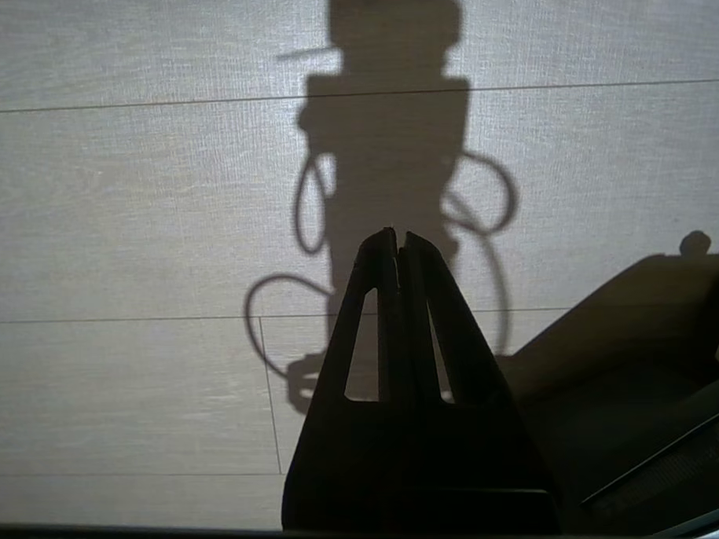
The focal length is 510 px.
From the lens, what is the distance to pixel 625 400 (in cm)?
44.2

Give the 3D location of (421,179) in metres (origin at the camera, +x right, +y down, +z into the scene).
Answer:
(0.053, -0.076, 0.435)

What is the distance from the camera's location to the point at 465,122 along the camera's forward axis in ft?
1.366

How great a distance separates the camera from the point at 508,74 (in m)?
0.402

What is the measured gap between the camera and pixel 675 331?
0.485m

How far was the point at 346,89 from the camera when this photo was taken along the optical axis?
408mm

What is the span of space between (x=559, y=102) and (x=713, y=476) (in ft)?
0.923

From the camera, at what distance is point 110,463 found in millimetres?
567

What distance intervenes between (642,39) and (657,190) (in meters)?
0.123

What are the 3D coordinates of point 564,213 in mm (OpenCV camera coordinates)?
(177, -49, 444)

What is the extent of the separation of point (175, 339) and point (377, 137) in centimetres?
27.6

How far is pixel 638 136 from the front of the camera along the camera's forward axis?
418mm

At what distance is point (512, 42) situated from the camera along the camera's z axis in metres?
0.392

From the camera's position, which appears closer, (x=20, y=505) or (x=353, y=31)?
(x=353, y=31)

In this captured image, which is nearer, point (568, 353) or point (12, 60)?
point (12, 60)

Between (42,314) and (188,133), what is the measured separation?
0.241 m

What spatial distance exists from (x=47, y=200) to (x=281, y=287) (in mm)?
221

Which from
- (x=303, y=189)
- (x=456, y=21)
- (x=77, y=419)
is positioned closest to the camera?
(x=456, y=21)

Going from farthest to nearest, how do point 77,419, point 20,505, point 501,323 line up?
1. point 20,505
2. point 77,419
3. point 501,323

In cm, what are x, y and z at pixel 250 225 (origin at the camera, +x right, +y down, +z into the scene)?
(-9.7, -3.9, 45.2)

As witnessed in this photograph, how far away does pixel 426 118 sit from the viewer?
416 millimetres

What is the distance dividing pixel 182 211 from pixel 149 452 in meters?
0.287

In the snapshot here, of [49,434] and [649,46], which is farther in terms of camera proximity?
[49,434]
